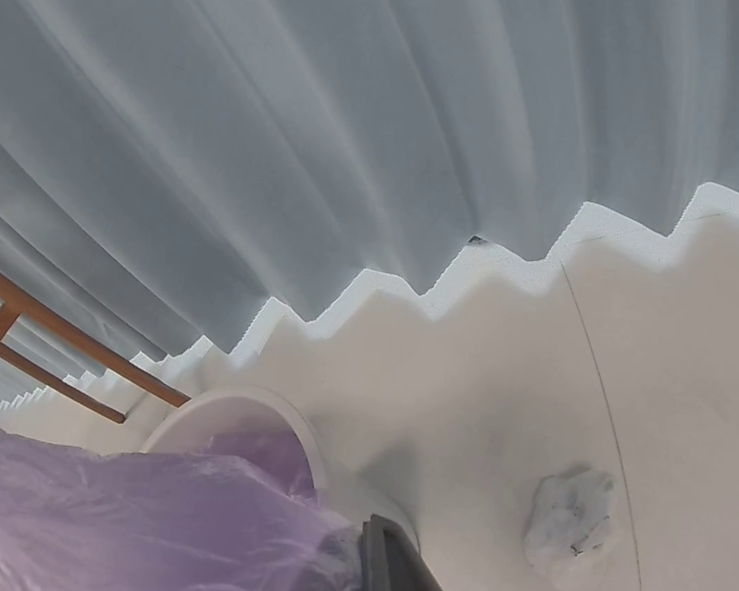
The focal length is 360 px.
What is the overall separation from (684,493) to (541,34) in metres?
0.45

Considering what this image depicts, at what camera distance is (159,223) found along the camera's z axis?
1.676 ft

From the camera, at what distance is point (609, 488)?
0.743 ft

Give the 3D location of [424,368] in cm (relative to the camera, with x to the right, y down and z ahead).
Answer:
(7.4, 9.8, 47.2)

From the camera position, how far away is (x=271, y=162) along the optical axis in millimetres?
468

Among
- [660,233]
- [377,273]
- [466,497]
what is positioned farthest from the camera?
[377,273]

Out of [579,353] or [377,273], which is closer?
[579,353]

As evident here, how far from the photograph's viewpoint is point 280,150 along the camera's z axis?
46.8 centimetres

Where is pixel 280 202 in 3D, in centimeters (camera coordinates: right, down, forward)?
(-12.4, -13.2, 49.5)

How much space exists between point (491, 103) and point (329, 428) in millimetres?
457

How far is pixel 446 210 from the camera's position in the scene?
0.47 meters

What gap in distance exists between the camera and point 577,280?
0.44 meters

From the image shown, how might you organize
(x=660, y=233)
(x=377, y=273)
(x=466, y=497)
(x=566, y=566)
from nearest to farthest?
(x=566, y=566)
(x=466, y=497)
(x=660, y=233)
(x=377, y=273)

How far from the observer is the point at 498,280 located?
506 mm

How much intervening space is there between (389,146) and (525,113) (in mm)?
151

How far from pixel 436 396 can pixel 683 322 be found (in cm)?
31.6

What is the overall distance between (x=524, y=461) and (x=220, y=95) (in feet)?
1.79

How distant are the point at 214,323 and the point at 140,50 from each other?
44.0 centimetres

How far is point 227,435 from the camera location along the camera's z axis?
0.936 feet

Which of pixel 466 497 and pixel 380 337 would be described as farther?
pixel 380 337

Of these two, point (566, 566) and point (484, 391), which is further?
point (484, 391)

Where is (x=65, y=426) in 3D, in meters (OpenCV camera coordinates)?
(-0.927, 0.365, 0.832)

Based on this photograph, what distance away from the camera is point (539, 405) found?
14.35 inches
